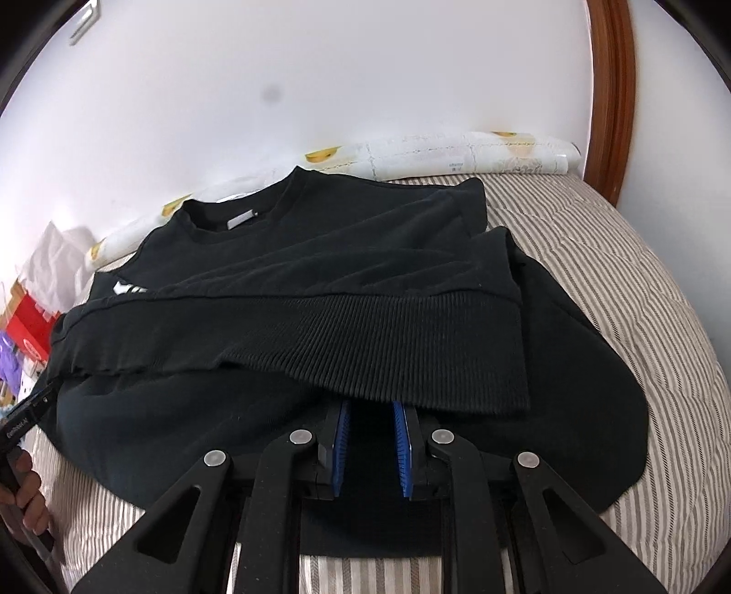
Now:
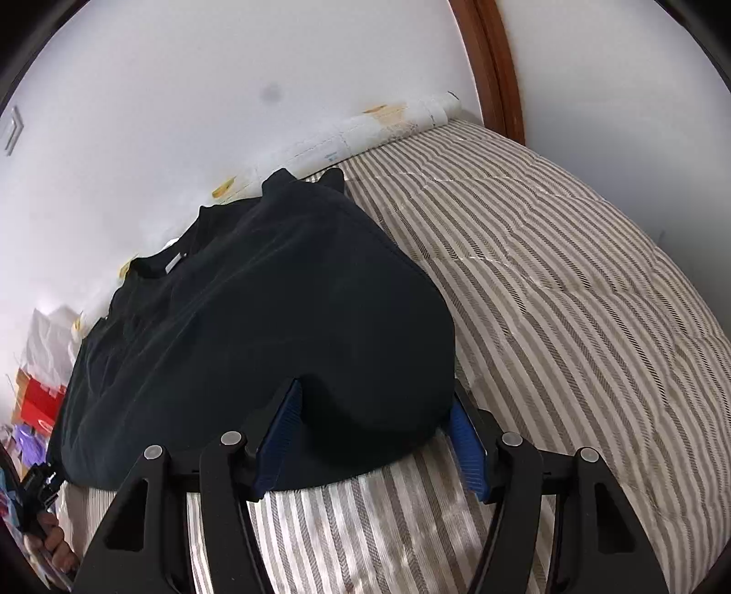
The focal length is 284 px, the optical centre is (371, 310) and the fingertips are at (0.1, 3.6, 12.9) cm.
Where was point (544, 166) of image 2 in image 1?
[653, 258]
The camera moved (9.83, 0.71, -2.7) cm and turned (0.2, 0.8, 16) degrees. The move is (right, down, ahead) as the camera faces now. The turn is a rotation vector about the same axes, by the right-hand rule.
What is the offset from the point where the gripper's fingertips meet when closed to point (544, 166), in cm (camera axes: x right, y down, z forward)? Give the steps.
Same point in image 1: (653, 258)
Lens distortion: too large to triangulate
Depth by eye ≈ 21.1 cm
Right of the camera ≈ 16.7 cm
Down from the camera ≈ -14.0 cm
Offset = (right, down, depth) - fingertips = (16.7, -14.0, 21.1) - (0.1, 3.6, 12.9) = (16.6, -17.6, 8.2) cm
Would the fingertips close on that exact spot? no
